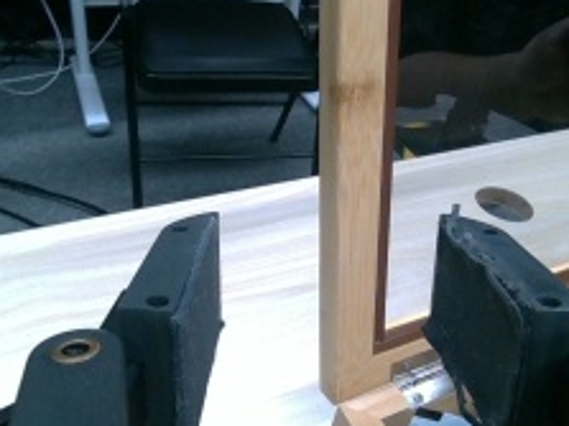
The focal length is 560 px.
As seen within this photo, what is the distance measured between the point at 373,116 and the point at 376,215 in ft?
0.12

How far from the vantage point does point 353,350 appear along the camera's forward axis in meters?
0.21

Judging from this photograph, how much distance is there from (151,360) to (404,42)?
14.6cm

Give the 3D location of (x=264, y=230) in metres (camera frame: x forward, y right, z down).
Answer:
(0.409, -0.015, 0.013)

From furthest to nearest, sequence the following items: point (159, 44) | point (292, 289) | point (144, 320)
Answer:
point (159, 44) > point (292, 289) > point (144, 320)

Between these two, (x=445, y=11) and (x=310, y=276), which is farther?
(x=310, y=276)

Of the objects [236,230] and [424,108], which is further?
[236,230]

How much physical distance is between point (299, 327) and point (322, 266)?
14.5cm

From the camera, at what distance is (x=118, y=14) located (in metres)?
1.92

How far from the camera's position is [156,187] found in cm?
147.6

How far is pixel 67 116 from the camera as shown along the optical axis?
1.69 meters

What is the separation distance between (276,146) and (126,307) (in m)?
1.65

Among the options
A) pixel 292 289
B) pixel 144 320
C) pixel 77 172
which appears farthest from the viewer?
pixel 77 172

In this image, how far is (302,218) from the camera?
1.404ft

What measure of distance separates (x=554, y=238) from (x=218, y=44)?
1.03 meters

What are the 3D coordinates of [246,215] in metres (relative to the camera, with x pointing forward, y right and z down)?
(0.421, -0.029, 0.002)

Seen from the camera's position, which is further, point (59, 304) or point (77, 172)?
point (77, 172)

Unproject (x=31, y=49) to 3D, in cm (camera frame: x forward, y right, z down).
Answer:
(196.1, -89.0, -57.4)

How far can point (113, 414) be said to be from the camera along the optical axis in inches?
2.23

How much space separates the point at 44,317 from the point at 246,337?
0.12m

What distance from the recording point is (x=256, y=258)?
0.39 m

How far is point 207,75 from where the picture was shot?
1.13 metres

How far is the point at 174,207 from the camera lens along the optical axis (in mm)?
417
